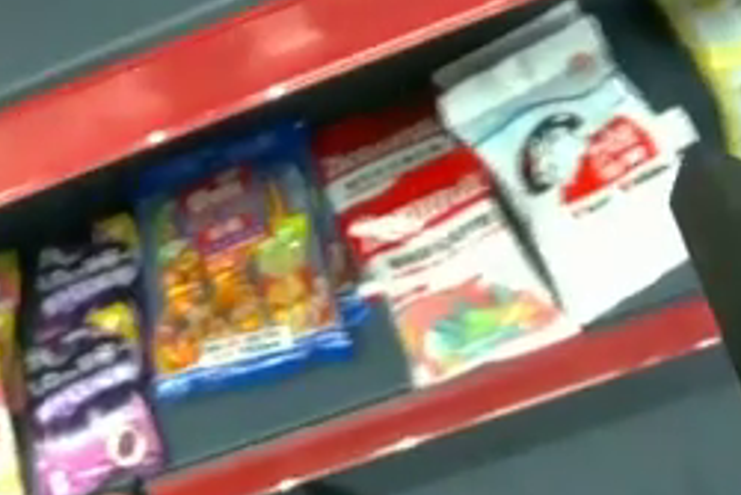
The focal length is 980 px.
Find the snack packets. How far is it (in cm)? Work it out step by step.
Location: (265, 262)
Edges: (149, 281), (336, 235)
Size in the image = √((336 - 149)² + (281 - 235)²) = 193 px
Real size ≈ 16.4 cm
Depth = focal length · real size / size in the image = 980 · 16.4 / 193 = 83.3 cm
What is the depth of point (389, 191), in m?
0.80
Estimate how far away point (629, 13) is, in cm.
85.4
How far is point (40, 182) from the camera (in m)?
0.45
